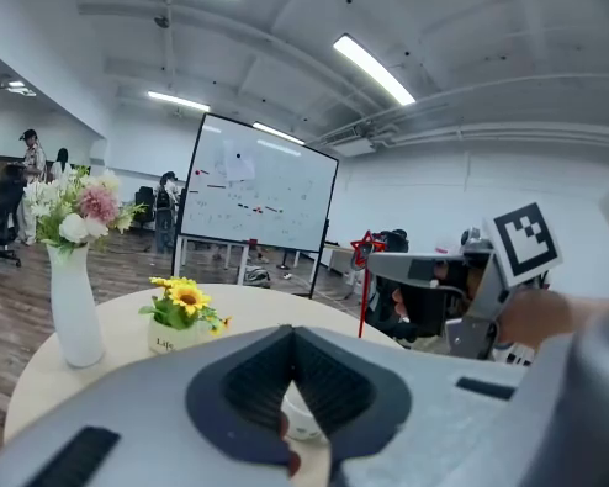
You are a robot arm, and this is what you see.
distant one of the surface at (294, 318), the surface at (294, 186) ... surface at (294, 186)
line length the surface at (253, 95) to the surface at (147, 278) (meters) ... 3.80
farther one between the surface at (333, 123) and the surface at (215, 186) ... surface at (333, 123)
estimated depth of the whiteboard at (260, 191) (meters) ... 1.34
further back: the surface at (285, 276) or the surface at (147, 278) ... surface at (285, 276)
depth reading for the surface at (253, 95) (meters) ... 3.07
